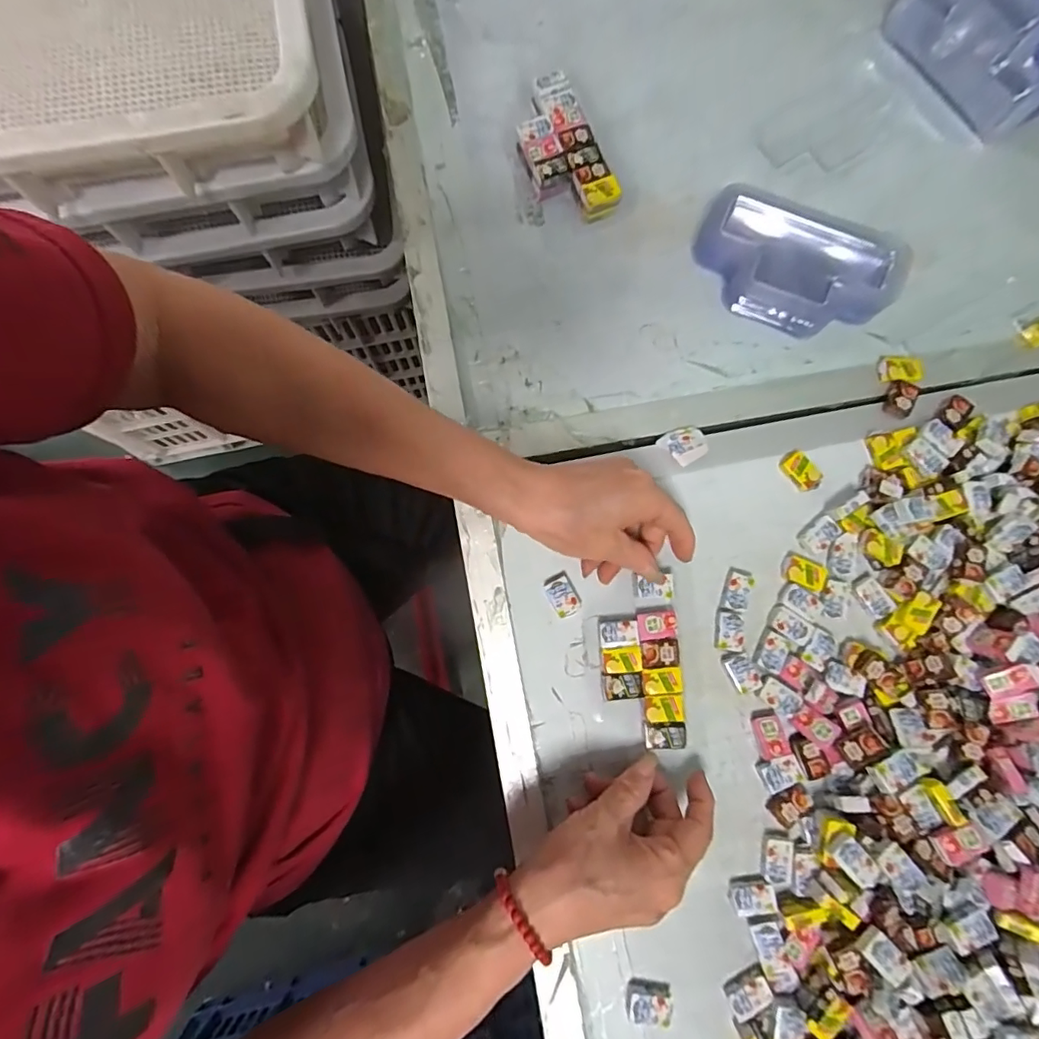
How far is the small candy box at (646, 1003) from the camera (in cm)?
32.2
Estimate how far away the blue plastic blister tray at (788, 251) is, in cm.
39.0
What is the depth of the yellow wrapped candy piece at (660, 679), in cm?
35.3
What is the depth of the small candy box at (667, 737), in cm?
34.8
